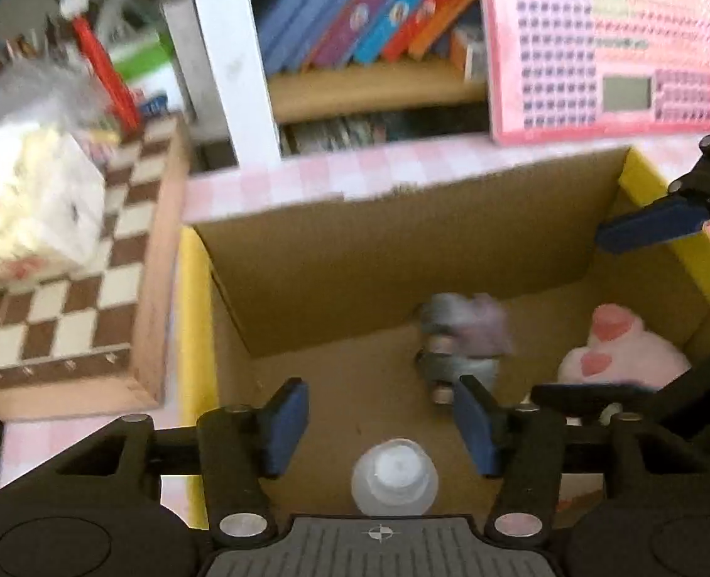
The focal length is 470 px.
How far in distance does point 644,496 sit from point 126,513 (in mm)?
81

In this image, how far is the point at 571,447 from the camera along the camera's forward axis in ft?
0.279

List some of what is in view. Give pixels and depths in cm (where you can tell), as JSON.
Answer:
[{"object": "tissue pack", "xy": [11, 212], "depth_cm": 23.7}, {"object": "chessboard", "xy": [80, 293], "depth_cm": 27.3}, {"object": "pink toy keyboard", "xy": [602, 36], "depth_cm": 36.2}, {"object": "cardboard box", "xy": [394, 249], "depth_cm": 23.6}, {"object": "pink plush paw", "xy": [621, 356], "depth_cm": 19.5}, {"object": "white spray bottle", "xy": [394, 476]}]

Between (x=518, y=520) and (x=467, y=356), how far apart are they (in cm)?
17.6

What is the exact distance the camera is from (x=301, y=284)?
24.4cm

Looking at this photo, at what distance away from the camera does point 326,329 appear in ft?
0.917

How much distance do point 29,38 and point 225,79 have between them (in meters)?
0.330

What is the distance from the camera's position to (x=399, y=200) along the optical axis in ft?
0.700

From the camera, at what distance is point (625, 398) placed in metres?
0.130

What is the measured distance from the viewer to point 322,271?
239mm

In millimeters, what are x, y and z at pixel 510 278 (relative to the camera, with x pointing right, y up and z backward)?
(95, 6, -278)

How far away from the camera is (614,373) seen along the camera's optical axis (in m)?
0.190

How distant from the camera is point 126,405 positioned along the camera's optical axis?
0.265m

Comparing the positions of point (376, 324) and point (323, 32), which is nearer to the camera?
point (376, 324)

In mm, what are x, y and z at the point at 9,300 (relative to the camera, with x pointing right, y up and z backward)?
(-252, -10, -275)

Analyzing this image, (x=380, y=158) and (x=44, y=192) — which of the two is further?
(x=380, y=158)

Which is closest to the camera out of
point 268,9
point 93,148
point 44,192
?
point 44,192

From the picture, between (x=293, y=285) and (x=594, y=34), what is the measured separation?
14.75 inches
